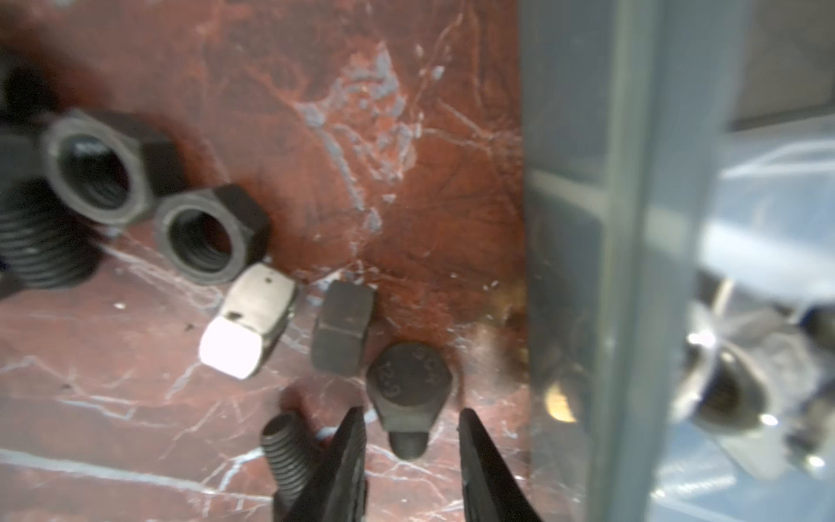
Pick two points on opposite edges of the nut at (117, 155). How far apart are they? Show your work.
Physical span ≈ 2.3 cm
Edge pixels: (83, 215), (138, 121)
Span in the image = √((138 − 83)² + (215 − 121)²) = 109 px
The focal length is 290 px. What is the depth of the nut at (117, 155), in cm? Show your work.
Distance from the camera = focal length × physical span / span in the image = 290 × 2.3 / 109 = 6.1 cm
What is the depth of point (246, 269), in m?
0.072
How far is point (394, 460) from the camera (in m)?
0.111
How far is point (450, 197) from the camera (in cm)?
7.5
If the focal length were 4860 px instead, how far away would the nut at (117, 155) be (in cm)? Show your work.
Distance from the camera = focal length × physical span / span in the image = 4860 × 2.3 / 109 = 102.6 cm
